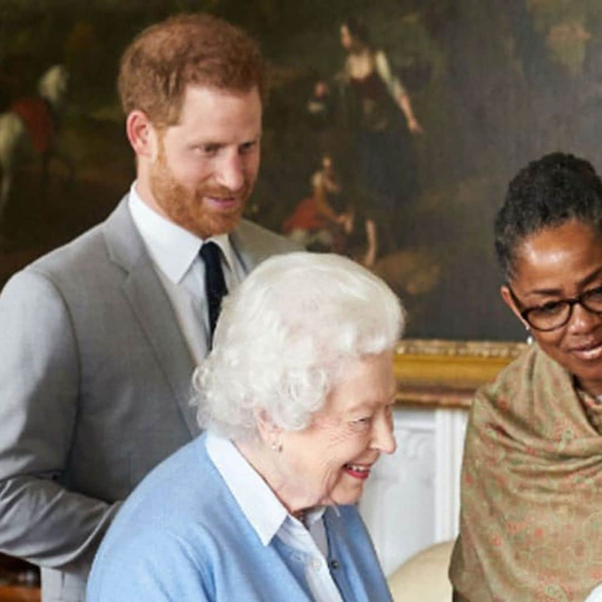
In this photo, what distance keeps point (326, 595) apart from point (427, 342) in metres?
5.16

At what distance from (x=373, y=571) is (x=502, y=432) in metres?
0.73

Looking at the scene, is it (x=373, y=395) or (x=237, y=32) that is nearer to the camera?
(x=373, y=395)

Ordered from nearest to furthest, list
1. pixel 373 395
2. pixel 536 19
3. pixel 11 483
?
1. pixel 373 395
2. pixel 11 483
3. pixel 536 19

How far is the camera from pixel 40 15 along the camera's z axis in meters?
11.2

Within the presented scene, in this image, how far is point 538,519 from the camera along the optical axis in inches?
229

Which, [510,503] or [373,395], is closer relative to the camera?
[373,395]

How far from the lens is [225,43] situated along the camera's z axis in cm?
618

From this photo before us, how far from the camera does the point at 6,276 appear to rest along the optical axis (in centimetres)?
1130

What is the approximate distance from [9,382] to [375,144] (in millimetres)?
4499

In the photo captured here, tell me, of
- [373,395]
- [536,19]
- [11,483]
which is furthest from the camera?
[536,19]

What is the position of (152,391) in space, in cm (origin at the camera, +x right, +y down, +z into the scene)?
(-34, 21, 603)

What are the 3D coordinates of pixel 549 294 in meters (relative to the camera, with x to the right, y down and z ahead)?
(0.50, -0.01, 5.27)

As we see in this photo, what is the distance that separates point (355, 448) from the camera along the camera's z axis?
4709 millimetres

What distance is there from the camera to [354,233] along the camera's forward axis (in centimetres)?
1029

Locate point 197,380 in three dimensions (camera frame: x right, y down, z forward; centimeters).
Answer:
(-21, 16, 526)

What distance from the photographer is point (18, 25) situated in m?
11.2

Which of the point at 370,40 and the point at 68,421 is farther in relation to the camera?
the point at 370,40

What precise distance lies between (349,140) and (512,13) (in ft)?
3.04

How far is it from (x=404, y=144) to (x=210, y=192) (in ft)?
13.1

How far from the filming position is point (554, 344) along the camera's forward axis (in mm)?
5378

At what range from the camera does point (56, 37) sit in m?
11.1

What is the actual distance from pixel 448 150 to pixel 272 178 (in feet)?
2.87
